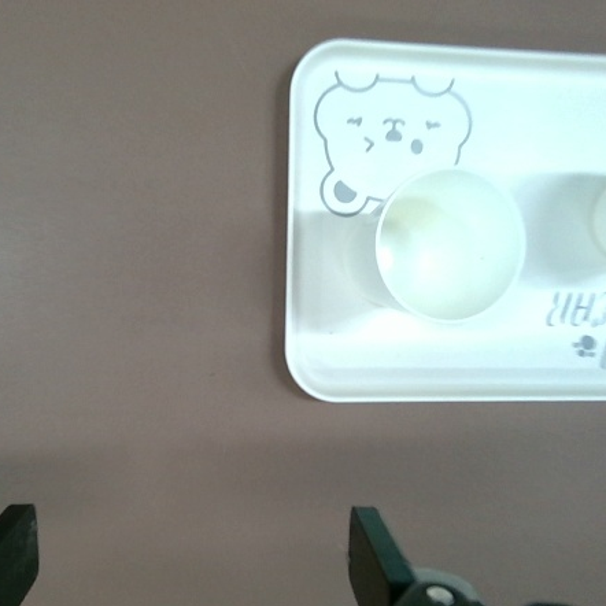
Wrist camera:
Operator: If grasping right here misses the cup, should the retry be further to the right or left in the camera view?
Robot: Right.
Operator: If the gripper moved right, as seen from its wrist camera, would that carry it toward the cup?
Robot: Yes.
